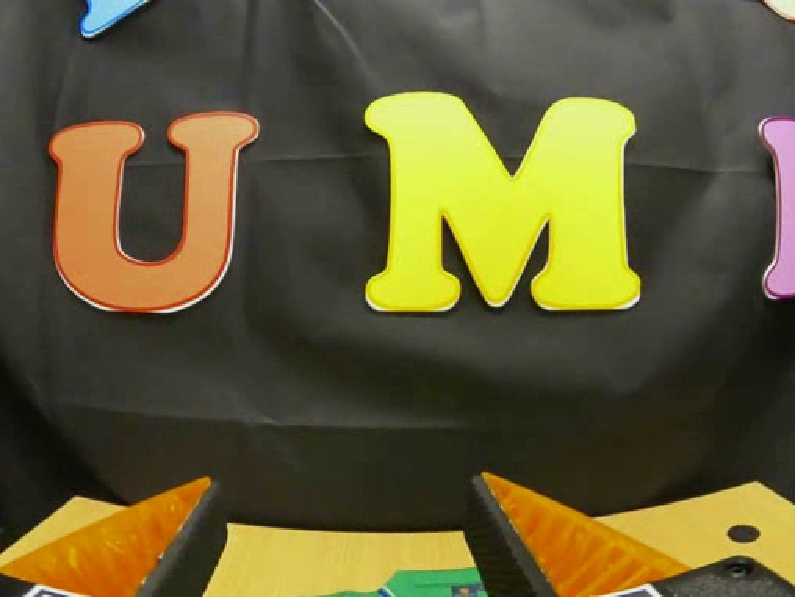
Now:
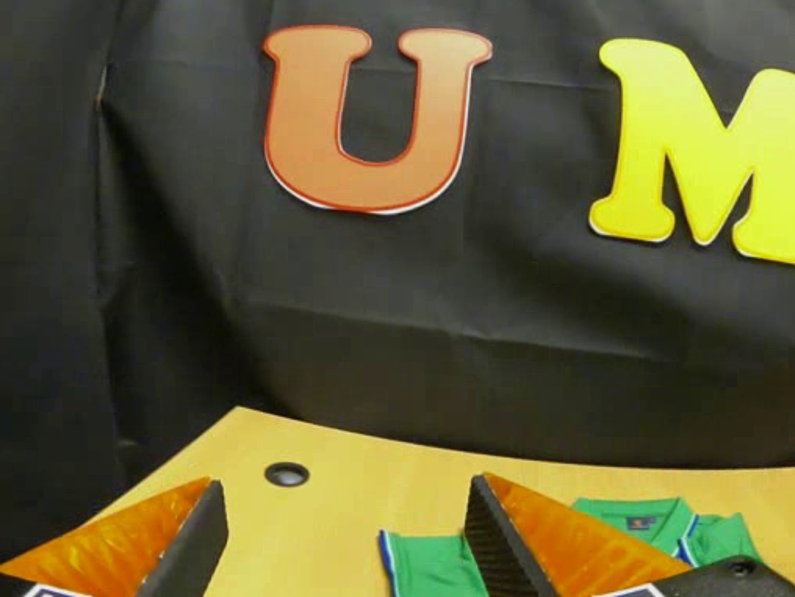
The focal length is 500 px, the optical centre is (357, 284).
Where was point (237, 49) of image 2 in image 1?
[28, 151]
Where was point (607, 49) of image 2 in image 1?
[374, 110]
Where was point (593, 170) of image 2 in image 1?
[367, 243]
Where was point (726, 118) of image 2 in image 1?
[513, 164]
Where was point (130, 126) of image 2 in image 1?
out of view
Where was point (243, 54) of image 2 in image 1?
[33, 156]
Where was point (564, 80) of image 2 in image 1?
[332, 151]
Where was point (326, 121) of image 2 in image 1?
[105, 223]
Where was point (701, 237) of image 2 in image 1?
[494, 299]
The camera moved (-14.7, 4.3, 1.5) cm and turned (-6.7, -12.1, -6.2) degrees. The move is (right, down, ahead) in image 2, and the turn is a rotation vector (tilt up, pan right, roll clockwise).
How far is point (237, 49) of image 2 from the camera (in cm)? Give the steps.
In image 1: (28, 151)
Lens distortion: too large to triangulate
Estimated depth ≈ 62.8 cm
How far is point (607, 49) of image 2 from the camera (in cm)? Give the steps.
In image 1: (374, 110)
Lens distortion: too large to triangulate
Estimated depth ≈ 50.8 cm
